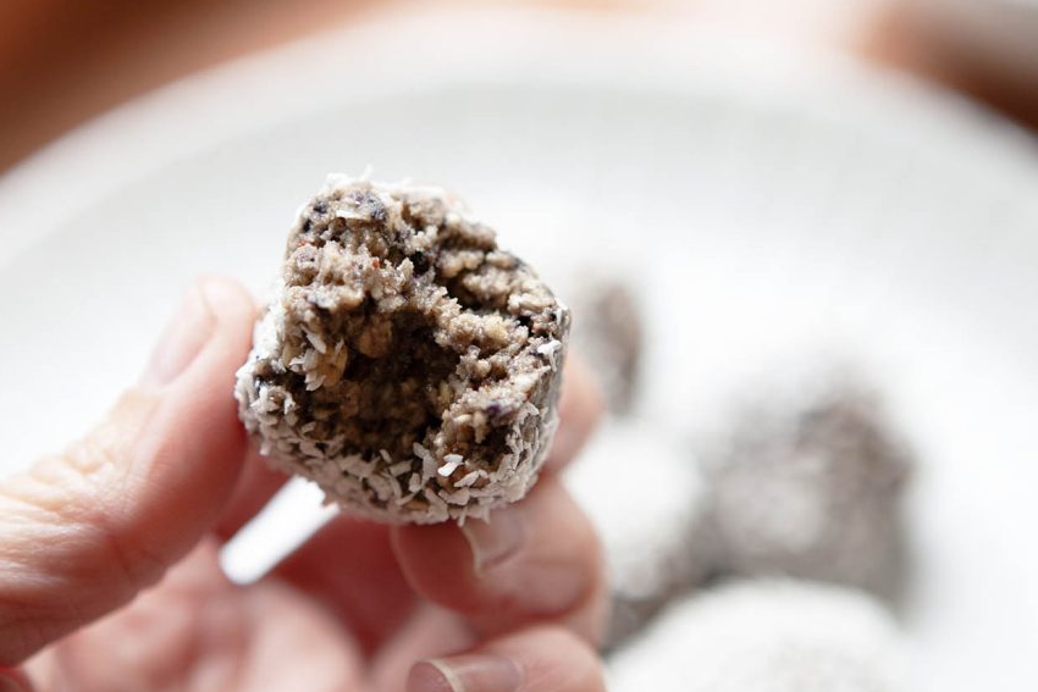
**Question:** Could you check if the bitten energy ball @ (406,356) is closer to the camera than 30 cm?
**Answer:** yep

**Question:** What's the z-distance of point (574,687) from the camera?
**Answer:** 21.1 cm

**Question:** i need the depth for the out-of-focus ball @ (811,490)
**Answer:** 26.8 cm

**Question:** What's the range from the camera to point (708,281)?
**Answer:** 31.4 cm

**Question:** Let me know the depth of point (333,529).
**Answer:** 24.8 cm

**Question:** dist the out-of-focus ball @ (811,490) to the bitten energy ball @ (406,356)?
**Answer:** 10.0 cm

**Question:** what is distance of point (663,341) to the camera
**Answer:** 30.7 cm

